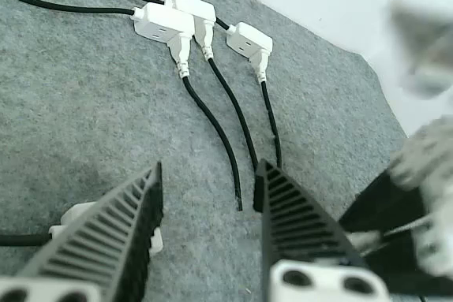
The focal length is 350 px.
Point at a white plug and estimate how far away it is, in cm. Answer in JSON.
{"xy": [246, 41], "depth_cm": 40.4}
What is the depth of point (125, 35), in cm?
30.9
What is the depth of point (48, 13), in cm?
26.7
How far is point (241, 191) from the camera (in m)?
0.29
